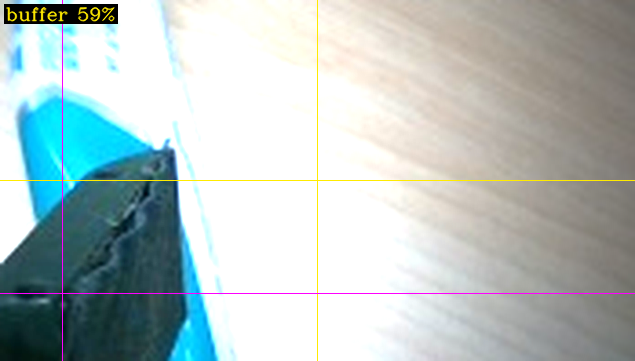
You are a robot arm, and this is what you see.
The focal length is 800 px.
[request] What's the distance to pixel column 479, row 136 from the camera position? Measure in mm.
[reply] 210
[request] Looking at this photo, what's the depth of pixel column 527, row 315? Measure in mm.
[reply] 190
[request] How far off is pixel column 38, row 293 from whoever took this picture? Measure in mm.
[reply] 70
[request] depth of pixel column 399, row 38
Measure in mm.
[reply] 222
